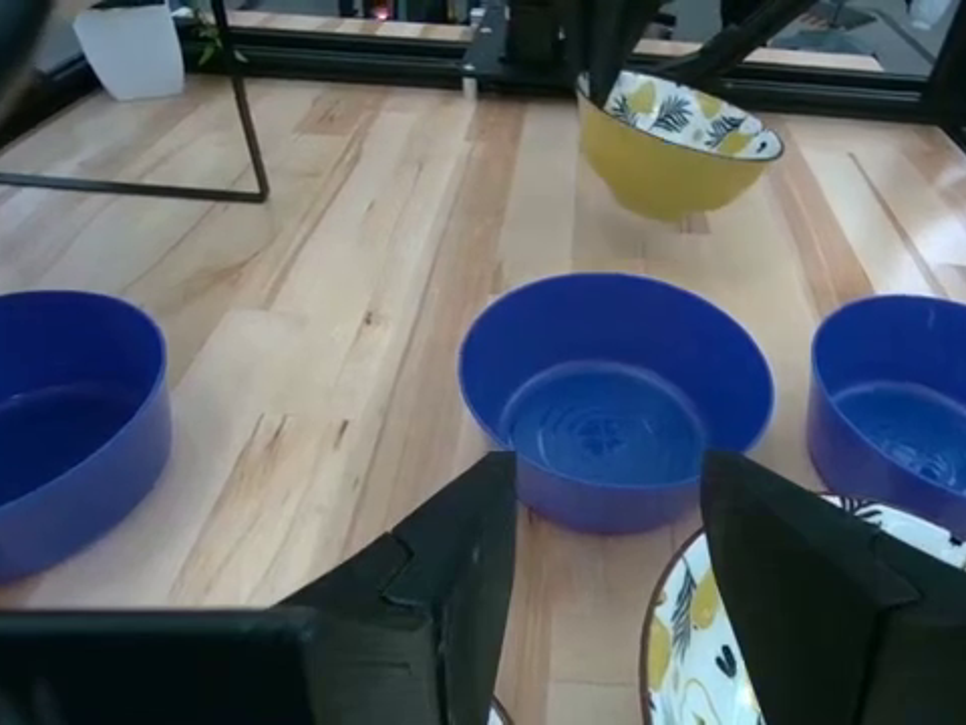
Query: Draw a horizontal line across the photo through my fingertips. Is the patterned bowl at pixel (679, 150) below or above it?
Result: above
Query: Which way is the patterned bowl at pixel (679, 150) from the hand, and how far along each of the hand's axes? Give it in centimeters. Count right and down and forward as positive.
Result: [5.5, -4.7, 27.1]
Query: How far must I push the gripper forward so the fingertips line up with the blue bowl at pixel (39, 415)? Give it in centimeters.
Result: 15.1
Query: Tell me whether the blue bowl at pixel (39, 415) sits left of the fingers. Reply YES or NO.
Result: YES
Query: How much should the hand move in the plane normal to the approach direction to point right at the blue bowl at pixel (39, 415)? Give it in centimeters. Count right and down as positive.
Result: [-22.8, 5.6]
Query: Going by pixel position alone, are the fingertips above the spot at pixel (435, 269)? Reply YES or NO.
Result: NO
